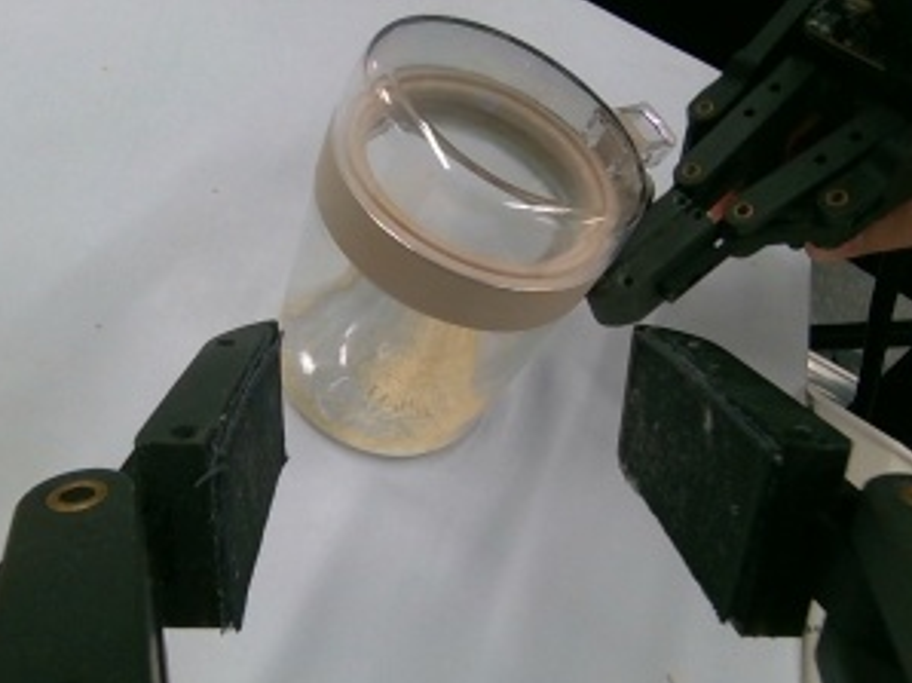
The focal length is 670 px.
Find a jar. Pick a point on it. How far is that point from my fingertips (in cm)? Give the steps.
Where the fingertips would meet: at (448, 376), depth ≈ 11.2 cm
Jar: at (482, 185), depth ≈ 15.8 cm
Ahead = object depth - fingertip depth = 15.8 - 11.2 = 4.6 cm
Right of the fingertips ≈ 1.2 cm
Down from the fingertips ≈ -4.5 cm
Total distance = √(ahead² + right² + down²) = √(4.6² + 1.2² + (-4.5)²) = 6.5 cm
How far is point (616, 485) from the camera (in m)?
0.242
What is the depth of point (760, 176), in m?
0.199
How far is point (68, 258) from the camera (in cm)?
22.7
